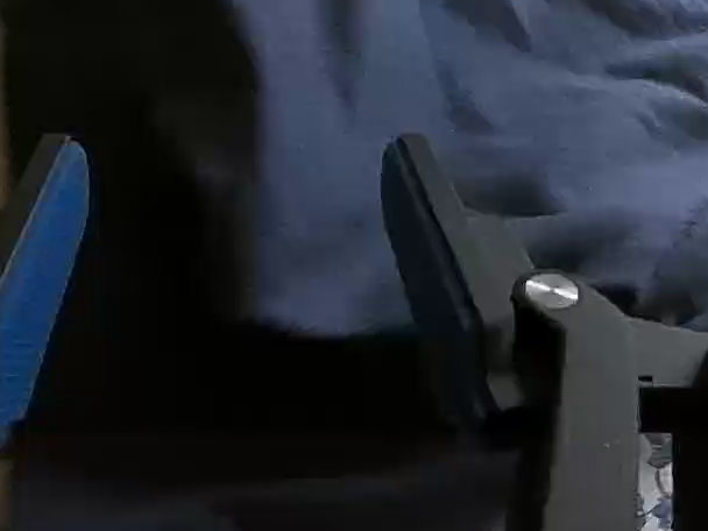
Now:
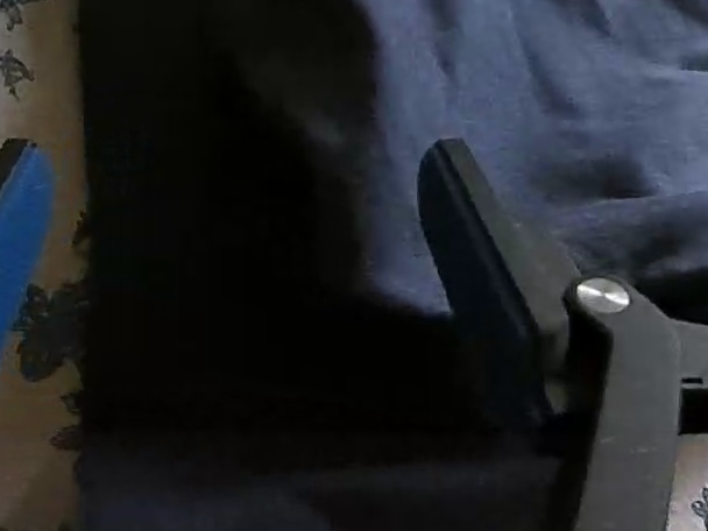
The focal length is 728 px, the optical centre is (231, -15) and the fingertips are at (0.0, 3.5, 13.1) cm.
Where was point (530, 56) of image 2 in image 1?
[443, 76]
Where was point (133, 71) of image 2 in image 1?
[49, 113]
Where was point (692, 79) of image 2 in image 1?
[613, 89]
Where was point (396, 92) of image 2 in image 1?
[290, 124]
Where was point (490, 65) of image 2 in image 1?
[397, 89]
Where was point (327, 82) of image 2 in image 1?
[225, 117]
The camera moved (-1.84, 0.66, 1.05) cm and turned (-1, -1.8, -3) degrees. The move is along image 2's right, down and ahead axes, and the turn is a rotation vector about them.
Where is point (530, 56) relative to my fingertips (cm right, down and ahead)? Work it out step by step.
In image 1: (443, 76)
Lens distortion: too large to triangulate
Depth ≈ 19.7 cm
Right of the camera ≈ 8.6 cm
Down from the camera ≈ 2.0 cm
From the fingertips = (right, down, depth) - fingertips = (8.6, 2.0, 19.7) - (0.0, 3.5, 13.1) = (8.6, -1.5, 6.6) cm
Would the fingertips close on that exact spot? no
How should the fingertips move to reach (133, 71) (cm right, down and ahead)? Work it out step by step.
In image 1: (49, 113)
Lens distortion: too large to triangulate
Depth ≈ 17.5 cm
Right of the camera = (x - centre x) · depth / focal length = (133 - 231) · 17.5 / 728 = -2.4 cm
Down from the camera = (y - centre y) · depth / focal length = (71 - (-15)) · 17.5 / 728 = 2.1 cm
From the fingertips = (right, down, depth) - fingertips = (-2.4, 2.1, 17.5) - (0.0, 3.5, 13.1) = (-2.4, -1.4, 4.4) cm
Would the fingertips close on that exact spot? no
